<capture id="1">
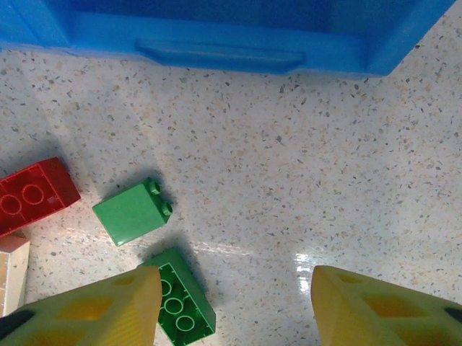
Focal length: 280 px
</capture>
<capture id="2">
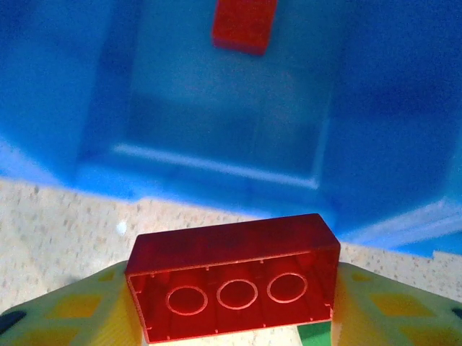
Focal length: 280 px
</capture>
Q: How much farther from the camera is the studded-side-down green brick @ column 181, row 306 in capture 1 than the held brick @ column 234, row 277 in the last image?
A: 109 millimeters
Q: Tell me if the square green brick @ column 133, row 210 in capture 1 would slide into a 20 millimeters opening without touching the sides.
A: No
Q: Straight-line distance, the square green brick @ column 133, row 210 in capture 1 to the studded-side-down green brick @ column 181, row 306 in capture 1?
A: About 74 millimeters
